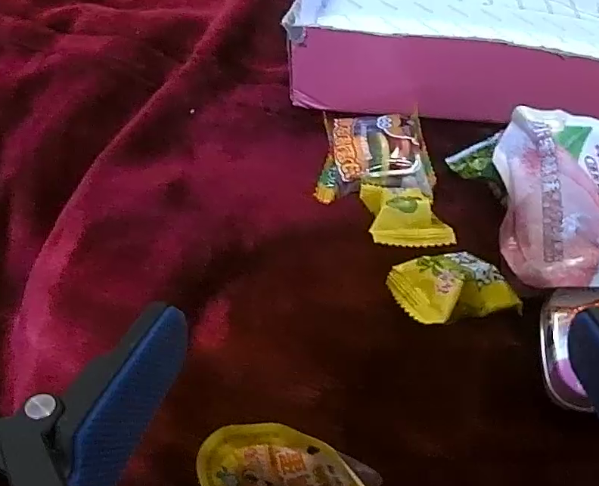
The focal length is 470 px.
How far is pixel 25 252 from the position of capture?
212 millimetres

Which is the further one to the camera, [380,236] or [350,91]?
[350,91]

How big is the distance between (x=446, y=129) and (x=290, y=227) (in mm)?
102

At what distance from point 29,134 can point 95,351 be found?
0.476 feet

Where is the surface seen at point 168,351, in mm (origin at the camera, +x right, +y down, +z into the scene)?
(-31, 26, 105)

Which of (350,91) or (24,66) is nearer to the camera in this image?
(350,91)

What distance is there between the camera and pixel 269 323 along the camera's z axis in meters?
0.159

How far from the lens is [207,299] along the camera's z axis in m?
0.165

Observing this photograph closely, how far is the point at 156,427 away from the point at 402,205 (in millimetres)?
121

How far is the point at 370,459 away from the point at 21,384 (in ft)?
0.457

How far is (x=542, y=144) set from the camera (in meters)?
0.146

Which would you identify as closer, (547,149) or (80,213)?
(547,149)

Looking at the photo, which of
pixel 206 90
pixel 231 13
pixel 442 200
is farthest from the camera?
pixel 231 13

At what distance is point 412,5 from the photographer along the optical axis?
30.6 centimetres

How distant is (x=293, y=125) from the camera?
0.755 ft

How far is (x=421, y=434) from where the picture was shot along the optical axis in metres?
0.130

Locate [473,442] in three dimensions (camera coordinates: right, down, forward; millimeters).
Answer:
(50, 63, 125)

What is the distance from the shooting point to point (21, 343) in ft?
0.578

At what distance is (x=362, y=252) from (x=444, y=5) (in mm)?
238

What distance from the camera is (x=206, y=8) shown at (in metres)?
0.287

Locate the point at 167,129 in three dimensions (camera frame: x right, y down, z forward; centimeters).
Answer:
(-6.8, -5.5, 22.2)

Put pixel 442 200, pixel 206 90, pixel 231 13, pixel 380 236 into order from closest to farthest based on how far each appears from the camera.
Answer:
1. pixel 380 236
2. pixel 442 200
3. pixel 206 90
4. pixel 231 13

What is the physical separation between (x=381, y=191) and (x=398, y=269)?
0.136ft
